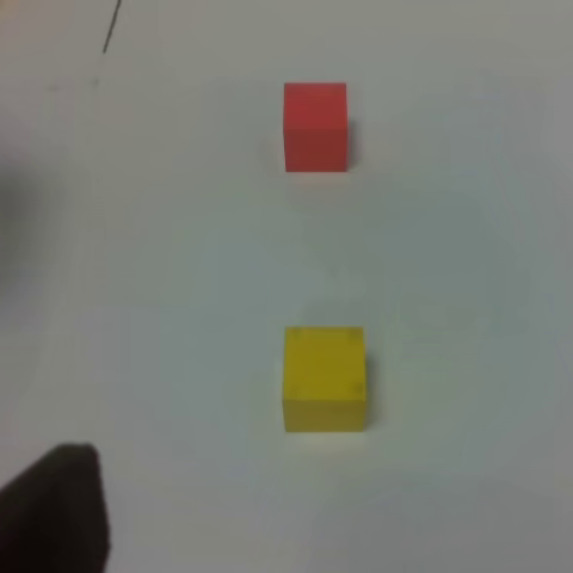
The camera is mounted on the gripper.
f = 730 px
Question: Estimate the distance between the fingertips and the yellow cube near column 322, row 377. No need to be exact. Answer in a sentence.
Answer: I estimate 0.23 m.

Question: Please say distance from gripper finger tip until the red cube near column 315, row 125. No need to be exact. Answer in a sentence.
Answer: The fingertips are 0.34 m from the red cube near column 315, row 125.

